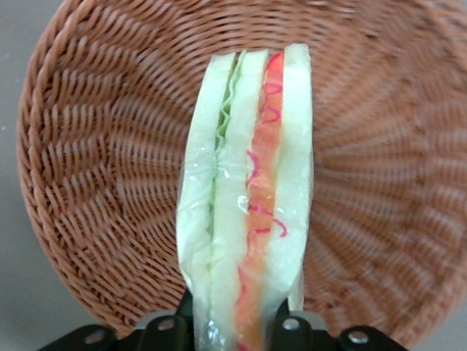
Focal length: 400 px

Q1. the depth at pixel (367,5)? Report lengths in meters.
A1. around 0.218 metres

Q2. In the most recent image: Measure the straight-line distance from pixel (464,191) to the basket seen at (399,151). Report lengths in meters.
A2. around 0.047 metres

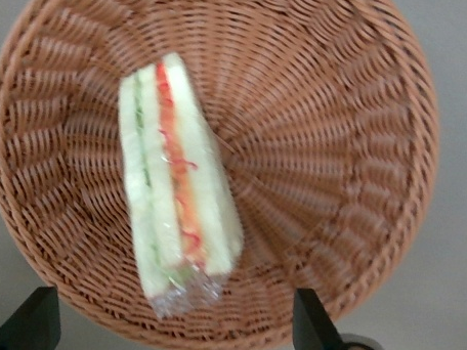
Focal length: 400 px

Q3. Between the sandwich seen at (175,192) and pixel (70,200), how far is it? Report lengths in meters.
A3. around 0.133 metres

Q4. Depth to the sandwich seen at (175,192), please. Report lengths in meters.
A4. around 0.214 metres

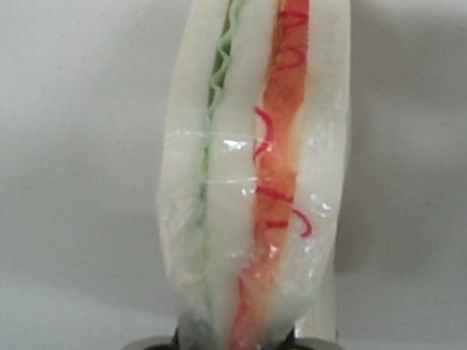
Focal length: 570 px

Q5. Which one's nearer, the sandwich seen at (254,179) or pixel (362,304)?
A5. the sandwich seen at (254,179)

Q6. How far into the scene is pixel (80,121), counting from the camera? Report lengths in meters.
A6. around 0.226 metres

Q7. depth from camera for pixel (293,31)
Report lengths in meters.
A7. around 0.153 metres

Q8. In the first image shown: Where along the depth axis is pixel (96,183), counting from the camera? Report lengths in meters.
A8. around 0.290 metres

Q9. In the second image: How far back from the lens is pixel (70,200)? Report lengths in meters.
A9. around 0.305 metres

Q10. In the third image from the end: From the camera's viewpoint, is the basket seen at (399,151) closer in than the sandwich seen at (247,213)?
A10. no

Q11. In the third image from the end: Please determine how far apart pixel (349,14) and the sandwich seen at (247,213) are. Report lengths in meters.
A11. around 0.159 metres

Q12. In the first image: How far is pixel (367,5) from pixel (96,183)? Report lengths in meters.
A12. around 0.214 metres

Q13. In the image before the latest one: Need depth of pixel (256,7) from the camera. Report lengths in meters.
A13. around 0.270 metres

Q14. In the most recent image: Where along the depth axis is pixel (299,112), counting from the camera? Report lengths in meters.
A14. around 0.135 metres

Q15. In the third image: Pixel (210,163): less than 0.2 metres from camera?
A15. yes

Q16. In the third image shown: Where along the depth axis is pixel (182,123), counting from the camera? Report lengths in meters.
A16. around 0.140 metres

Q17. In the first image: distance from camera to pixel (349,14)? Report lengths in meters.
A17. around 0.233 metres

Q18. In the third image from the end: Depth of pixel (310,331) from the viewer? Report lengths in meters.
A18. around 0.114 metres

